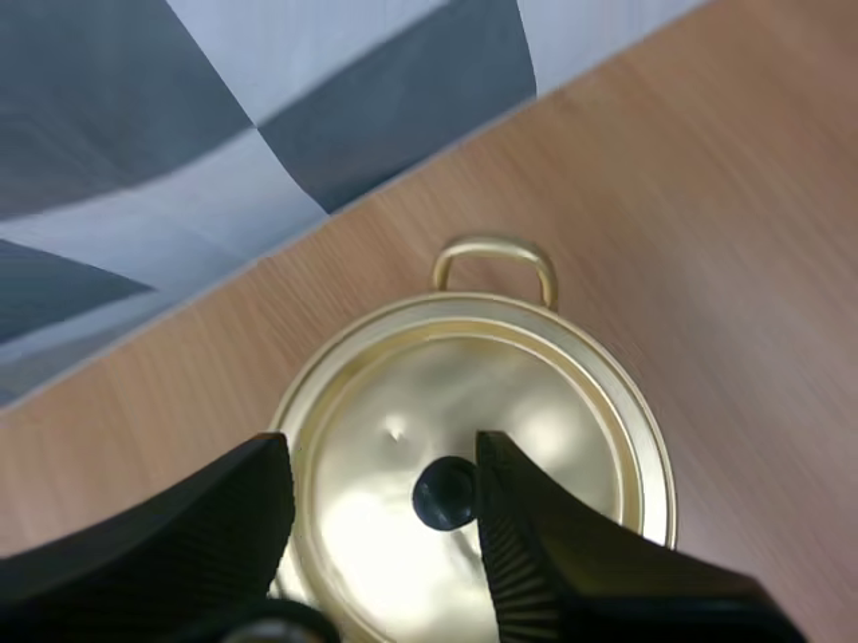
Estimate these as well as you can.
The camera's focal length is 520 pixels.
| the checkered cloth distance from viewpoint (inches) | 9.8 |
